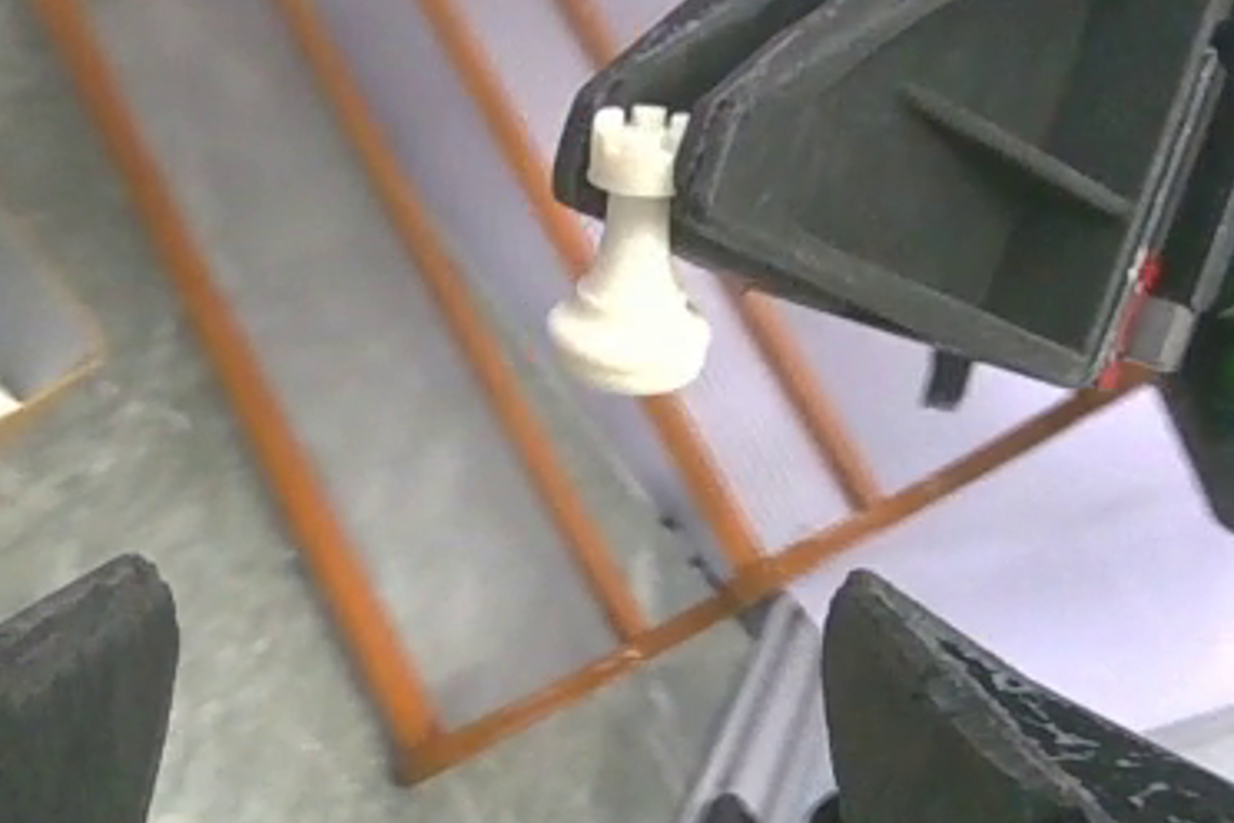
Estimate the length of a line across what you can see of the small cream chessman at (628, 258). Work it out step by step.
True span ≈ 2.9 cm
Edges: (628, 111), (628, 393)
Apparent span = 393 - 111 = 282 px
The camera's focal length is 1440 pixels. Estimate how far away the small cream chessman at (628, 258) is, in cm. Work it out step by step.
Distance = focal length × true span / apparent span = 1440 × 2.9 / 282 = 14.8 cm
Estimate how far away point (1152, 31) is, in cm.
19.1
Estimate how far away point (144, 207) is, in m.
0.59
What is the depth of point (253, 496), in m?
0.57
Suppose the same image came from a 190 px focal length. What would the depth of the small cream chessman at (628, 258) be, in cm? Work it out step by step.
Distance = focal length × true span / apparent span = 190 × 2.9 / 282 = 2.0 cm
